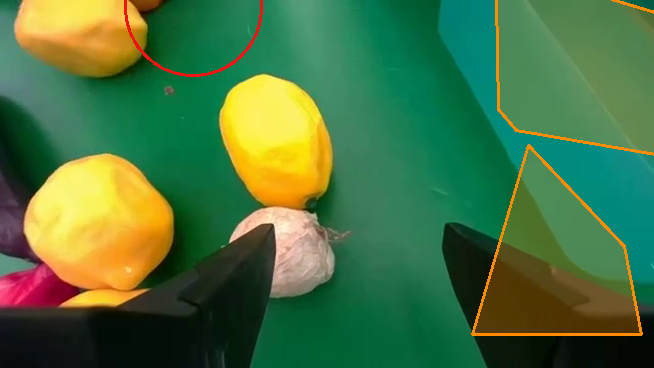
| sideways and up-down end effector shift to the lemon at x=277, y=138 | left: 32 millimetres, up: 23 millimetres |
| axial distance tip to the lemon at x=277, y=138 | 50 millimetres |
